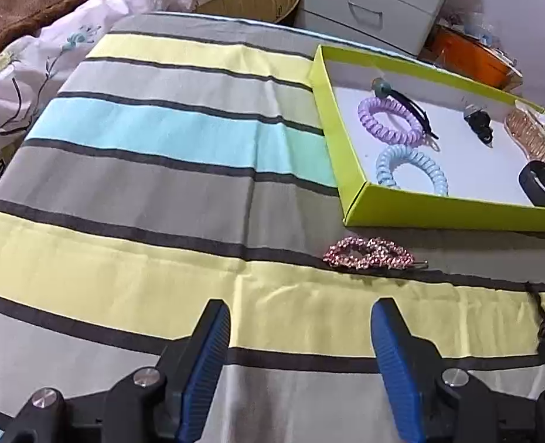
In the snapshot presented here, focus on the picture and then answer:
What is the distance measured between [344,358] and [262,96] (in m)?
0.187

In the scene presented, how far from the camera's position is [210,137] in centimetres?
21.9

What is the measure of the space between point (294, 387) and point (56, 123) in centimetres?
21.2

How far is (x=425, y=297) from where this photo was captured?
0.180 m

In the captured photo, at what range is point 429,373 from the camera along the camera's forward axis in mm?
78

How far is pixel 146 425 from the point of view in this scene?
6.4 centimetres

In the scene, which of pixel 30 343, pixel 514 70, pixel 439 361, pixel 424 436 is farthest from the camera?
pixel 514 70

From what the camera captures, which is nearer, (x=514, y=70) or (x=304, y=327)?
(x=304, y=327)

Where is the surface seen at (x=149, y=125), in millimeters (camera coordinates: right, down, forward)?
(-79, -61, 216)

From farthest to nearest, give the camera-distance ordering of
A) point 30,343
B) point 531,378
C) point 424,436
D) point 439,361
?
point 531,378 → point 30,343 → point 439,361 → point 424,436

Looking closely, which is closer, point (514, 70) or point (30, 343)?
point (30, 343)

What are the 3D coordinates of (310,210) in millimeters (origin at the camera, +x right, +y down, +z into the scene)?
(21, -6, 199)

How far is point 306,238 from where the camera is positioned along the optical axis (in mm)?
188

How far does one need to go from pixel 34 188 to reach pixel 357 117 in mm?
225

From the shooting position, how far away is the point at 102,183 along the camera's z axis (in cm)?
18.3

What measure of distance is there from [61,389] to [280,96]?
0.761 feet

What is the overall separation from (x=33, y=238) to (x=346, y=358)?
16.5cm

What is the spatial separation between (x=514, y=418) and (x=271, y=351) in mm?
106

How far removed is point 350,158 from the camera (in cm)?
18.8

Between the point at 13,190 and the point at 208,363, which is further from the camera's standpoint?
the point at 13,190

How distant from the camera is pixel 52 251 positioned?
155 millimetres

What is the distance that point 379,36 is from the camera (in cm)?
91.4

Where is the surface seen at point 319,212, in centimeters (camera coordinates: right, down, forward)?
(2.6, -0.5, 19.9)
